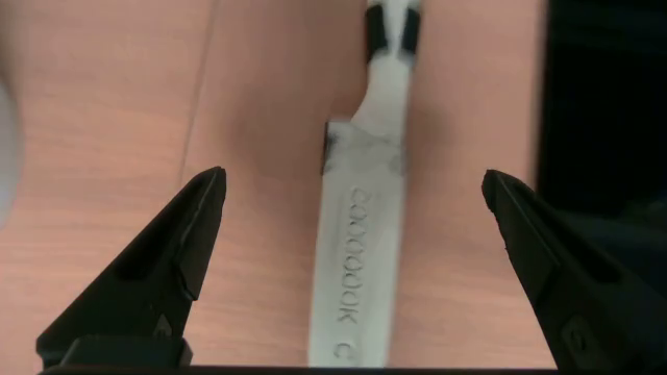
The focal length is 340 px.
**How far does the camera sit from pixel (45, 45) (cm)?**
22.0 cm.

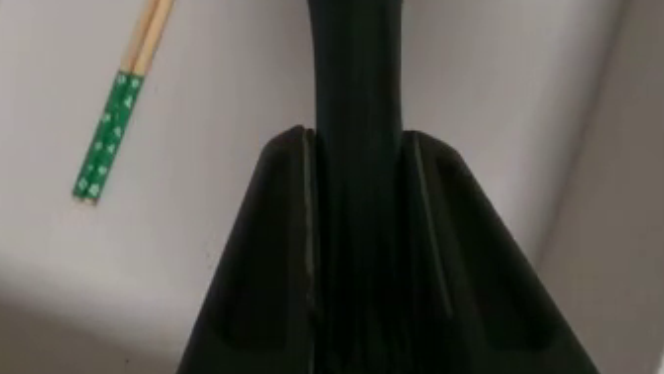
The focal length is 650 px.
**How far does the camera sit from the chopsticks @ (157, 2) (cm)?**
35.9 cm.

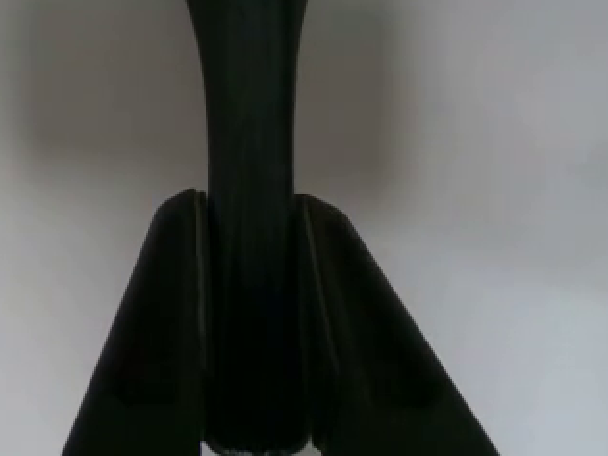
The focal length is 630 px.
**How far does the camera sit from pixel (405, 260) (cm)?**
19.5 cm.

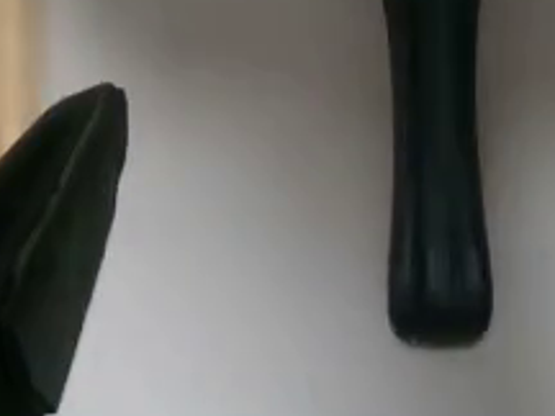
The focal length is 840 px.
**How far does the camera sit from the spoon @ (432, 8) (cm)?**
16.3 cm.

